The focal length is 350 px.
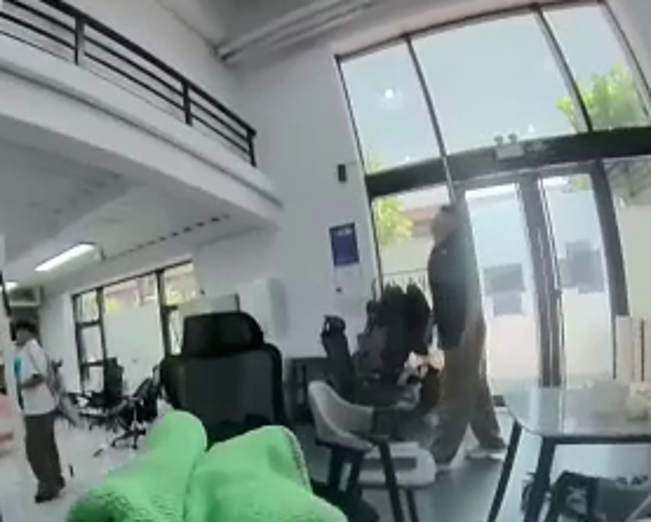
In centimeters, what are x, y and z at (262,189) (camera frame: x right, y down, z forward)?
(-66.4, -79.8, 394.1)

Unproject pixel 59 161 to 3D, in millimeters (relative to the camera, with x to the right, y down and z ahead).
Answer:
(-2025, -927, 2340)

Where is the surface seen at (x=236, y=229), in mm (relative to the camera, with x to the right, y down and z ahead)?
(-1116, -431, 4532)

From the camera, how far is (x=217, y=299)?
4127 mm

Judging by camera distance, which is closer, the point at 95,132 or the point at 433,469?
the point at 433,469

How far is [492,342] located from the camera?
3.764 meters

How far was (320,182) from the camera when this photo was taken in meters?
4.304

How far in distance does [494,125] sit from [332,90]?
1863 mm

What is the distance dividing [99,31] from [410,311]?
3743 millimetres

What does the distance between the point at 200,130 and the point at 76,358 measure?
408.2cm

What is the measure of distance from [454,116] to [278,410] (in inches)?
155.90

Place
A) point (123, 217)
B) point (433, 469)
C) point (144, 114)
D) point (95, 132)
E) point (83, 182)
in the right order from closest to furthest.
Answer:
point (433, 469) < point (95, 132) < point (144, 114) < point (83, 182) < point (123, 217)

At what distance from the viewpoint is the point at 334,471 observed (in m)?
1.188

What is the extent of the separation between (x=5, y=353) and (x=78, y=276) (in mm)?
4397

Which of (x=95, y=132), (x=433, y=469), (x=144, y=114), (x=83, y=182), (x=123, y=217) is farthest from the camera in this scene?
(x=123, y=217)

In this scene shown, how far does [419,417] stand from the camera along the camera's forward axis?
3.479m

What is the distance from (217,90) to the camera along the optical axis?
425.0cm

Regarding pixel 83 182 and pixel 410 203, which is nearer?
pixel 83 182

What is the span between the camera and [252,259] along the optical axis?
4416 millimetres

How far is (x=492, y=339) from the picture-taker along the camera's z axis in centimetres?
376.8

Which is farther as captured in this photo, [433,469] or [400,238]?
[400,238]

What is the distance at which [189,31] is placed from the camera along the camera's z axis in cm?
397.9

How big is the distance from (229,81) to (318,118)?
1.347m
